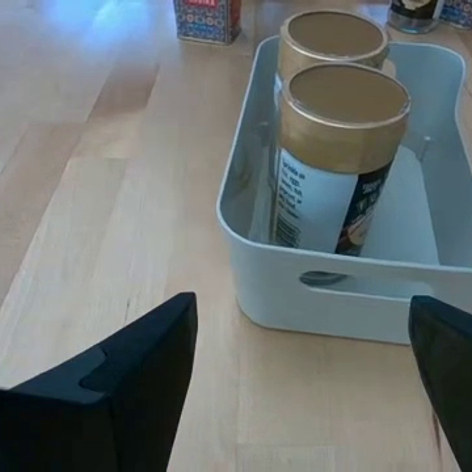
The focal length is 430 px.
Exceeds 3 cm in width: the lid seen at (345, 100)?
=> Yes.
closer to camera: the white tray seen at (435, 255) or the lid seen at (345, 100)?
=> The lid.
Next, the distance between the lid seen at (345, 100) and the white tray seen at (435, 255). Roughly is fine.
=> 14 cm.
